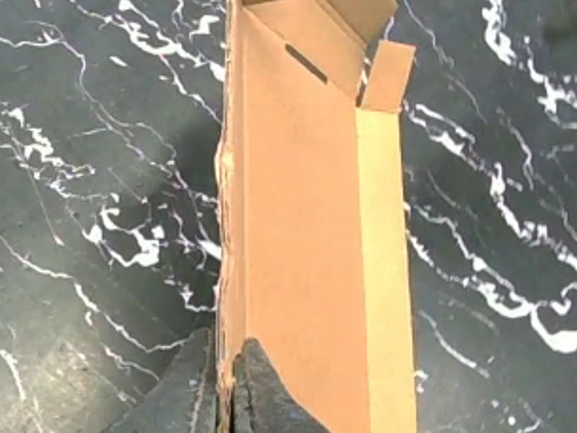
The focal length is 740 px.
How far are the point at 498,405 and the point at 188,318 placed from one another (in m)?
0.184

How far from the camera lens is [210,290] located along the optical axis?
15.77 inches

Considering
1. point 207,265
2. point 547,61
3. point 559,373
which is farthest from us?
point 547,61

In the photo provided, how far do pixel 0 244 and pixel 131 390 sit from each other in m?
0.102

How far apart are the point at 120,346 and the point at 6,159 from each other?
119 millimetres

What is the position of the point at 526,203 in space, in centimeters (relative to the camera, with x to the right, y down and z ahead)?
(15.0, -0.8, 48.1)

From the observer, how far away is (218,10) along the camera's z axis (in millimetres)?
466

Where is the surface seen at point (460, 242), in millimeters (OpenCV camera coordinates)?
(103, 17, 457)

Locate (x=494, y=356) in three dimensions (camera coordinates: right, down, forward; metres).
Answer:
(0.119, 0.082, 0.436)

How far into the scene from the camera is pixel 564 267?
1.549ft

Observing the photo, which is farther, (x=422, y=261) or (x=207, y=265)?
(x=422, y=261)

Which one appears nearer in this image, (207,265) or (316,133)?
(316,133)

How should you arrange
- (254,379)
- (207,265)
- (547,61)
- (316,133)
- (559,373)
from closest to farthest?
1. (254,379)
2. (316,133)
3. (207,265)
4. (559,373)
5. (547,61)

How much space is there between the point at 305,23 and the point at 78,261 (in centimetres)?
16.8

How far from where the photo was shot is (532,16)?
21.21 inches

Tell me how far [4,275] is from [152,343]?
84 mm

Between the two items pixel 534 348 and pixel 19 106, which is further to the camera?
pixel 534 348

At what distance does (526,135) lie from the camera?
500 mm

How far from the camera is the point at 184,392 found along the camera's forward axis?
108 mm

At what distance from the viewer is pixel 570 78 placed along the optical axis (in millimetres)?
528

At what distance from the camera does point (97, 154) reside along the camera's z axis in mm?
410

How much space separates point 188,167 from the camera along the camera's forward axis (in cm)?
42.2

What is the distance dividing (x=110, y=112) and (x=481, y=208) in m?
0.232
